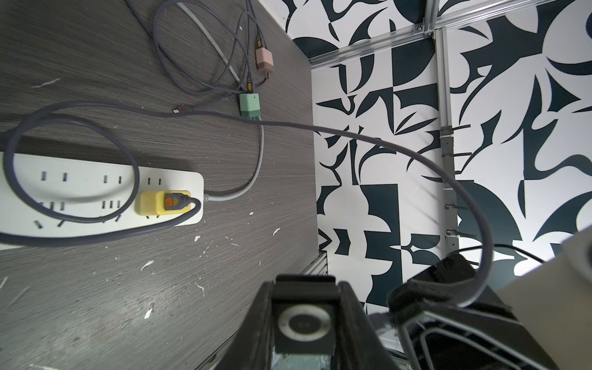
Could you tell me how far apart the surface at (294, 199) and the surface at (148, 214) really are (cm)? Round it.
46
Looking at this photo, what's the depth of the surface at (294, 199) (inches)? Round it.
26
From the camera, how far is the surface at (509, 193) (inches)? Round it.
24
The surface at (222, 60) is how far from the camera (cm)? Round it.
41
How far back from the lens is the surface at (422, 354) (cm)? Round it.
10
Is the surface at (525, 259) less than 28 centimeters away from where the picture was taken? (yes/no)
No
